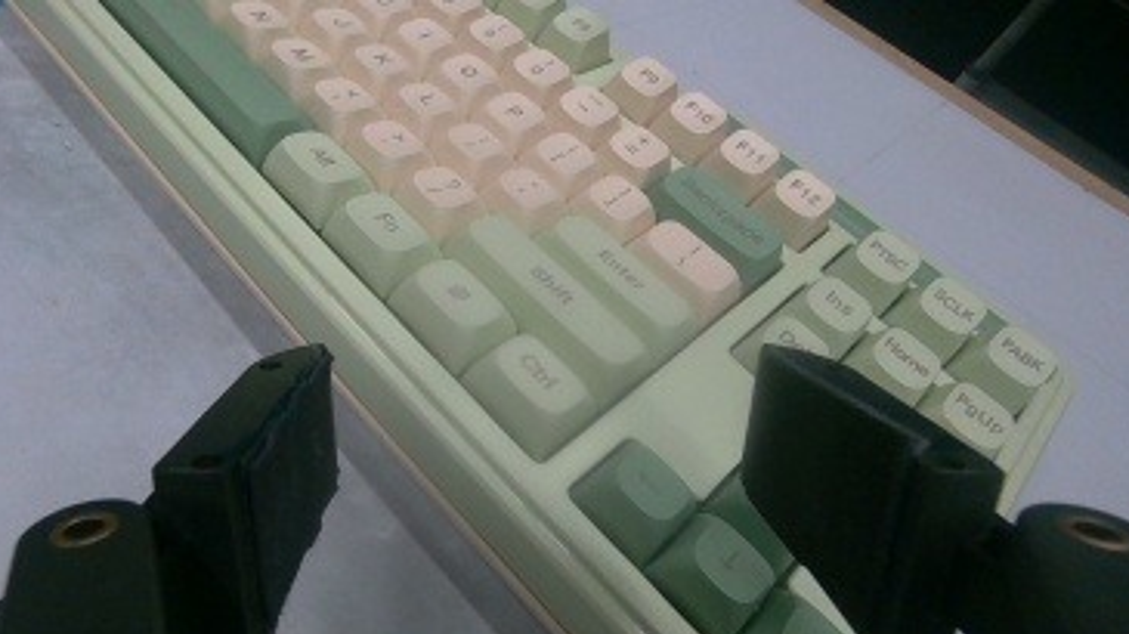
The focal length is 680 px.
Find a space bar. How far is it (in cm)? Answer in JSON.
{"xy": [248, 109], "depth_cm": 15.5}
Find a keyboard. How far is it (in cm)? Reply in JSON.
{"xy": [499, 211], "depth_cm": 15.9}
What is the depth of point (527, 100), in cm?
18.2
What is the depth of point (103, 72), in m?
0.167
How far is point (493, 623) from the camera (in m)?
0.128
